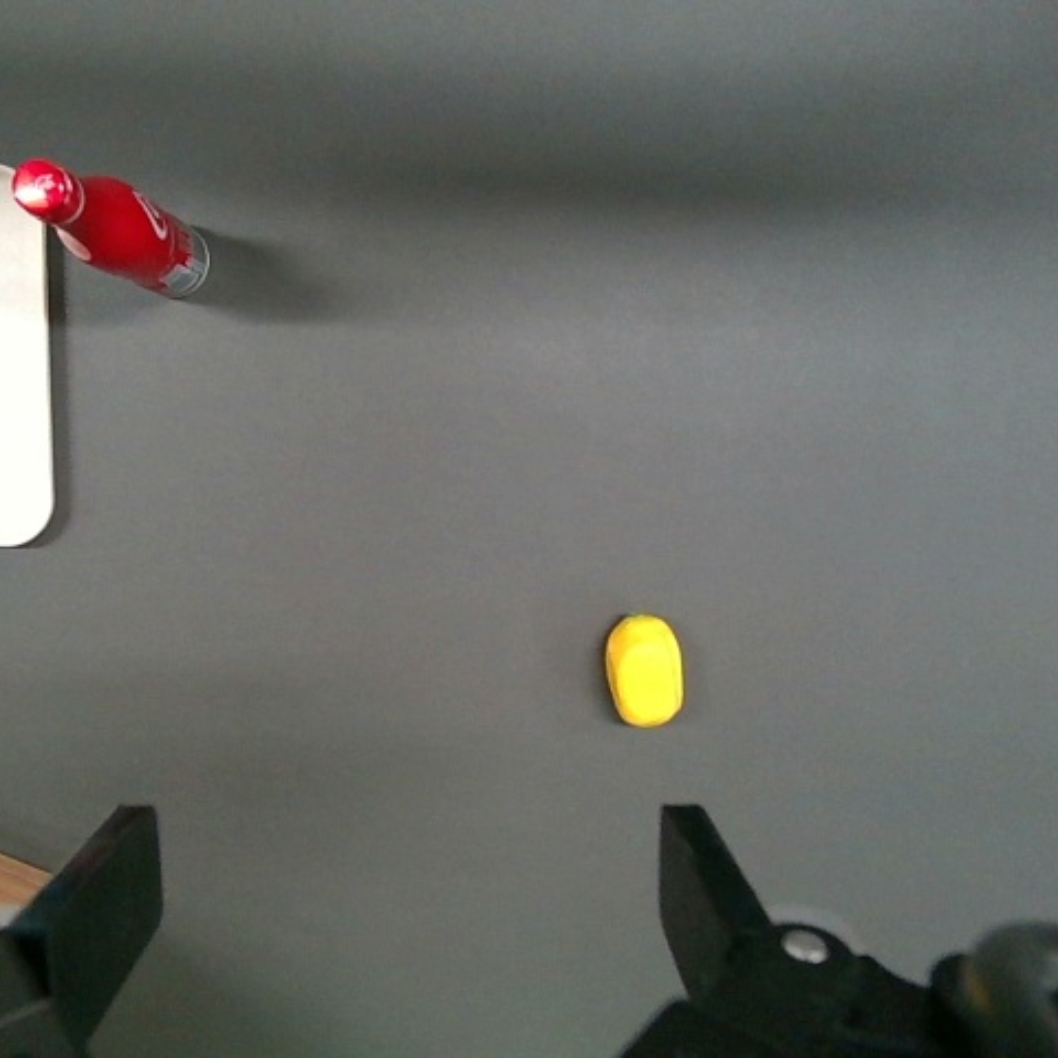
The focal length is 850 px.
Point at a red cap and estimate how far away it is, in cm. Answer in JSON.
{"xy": [49, 192], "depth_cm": 41.5}
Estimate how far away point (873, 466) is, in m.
0.60
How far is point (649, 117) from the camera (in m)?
0.58
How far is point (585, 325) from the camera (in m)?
0.59
